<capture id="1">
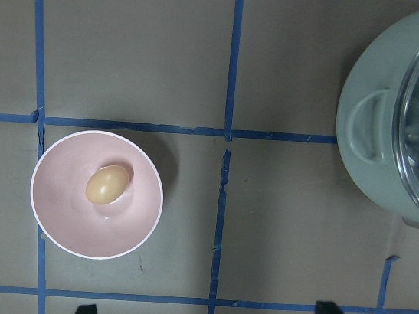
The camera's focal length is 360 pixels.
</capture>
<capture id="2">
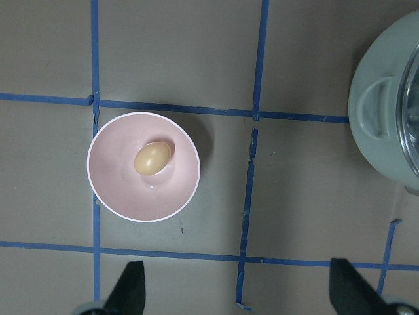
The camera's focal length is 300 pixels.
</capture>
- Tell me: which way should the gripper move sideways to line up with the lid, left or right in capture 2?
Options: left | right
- right
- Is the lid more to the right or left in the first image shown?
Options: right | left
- right
